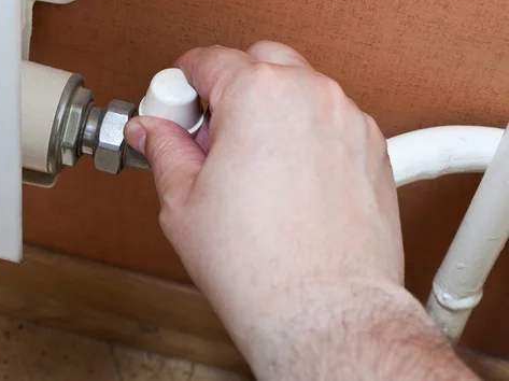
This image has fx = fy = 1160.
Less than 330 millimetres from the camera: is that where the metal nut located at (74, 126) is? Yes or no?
no
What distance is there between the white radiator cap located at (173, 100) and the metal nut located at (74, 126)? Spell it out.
seventy-two millimetres
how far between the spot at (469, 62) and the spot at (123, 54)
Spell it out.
two hundred twenty-one millimetres
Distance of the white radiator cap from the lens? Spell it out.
six hundred one millimetres
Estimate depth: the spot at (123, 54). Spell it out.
seven hundred sixty-two millimetres
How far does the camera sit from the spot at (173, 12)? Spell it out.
seven hundred twenty-six millimetres
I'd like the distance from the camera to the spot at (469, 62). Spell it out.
seven hundred ten millimetres
